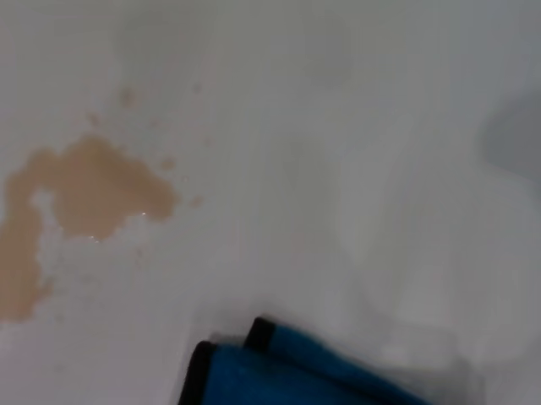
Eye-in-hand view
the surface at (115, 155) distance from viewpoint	10 in
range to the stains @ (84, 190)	10 in
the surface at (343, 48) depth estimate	10 in
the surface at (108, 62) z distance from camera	10 in
